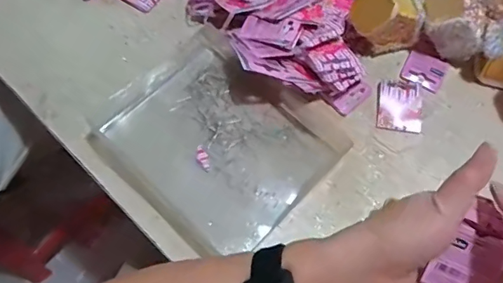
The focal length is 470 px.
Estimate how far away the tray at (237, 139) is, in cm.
50.0
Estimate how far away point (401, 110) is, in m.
0.505
